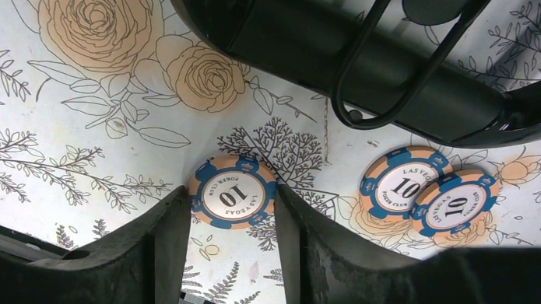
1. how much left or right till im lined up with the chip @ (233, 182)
right 1 millimetre
